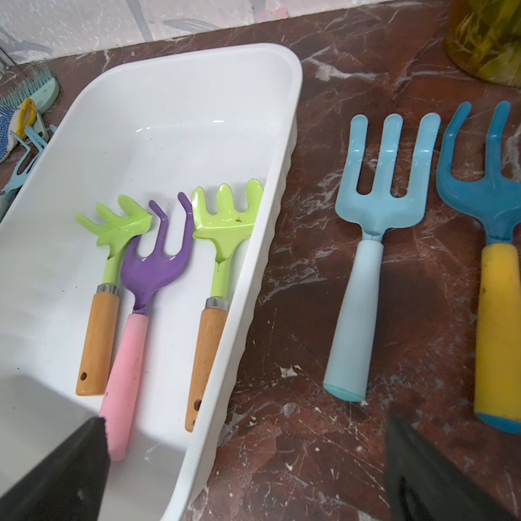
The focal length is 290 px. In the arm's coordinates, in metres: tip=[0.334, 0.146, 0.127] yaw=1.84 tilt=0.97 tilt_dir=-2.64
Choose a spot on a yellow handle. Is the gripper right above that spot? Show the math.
Yellow handle: at (505, 389)
Where the gripper would land: (299, 425)
Offset right in the picture ≈ 0.114 m
Offset up in the picture ≈ 0.017 m
Picture right, in the arm's axes = (cos(yaw), sin(yaw)) = (cos(1.84), sin(1.84)) = (-0.266, 0.964)
Picture up, in the arm's axes = (-sin(yaw), cos(yaw)) = (-0.964, -0.266)
Move = offset right × picture right + offset up × picture up = 0.114 × (-0.266, 0.964) + 0.017 × (-0.964, -0.266) = (-0.047, 0.105) m
New position = tip + move = (0.334, 0.146) + (-0.047, 0.105) = (0.287, 0.251) m
Distance to move = √((-0.047)² + 0.105²) = 0.115 m
Lined up (within 0.02 m)? 0.115 ≥ 0.02, so no
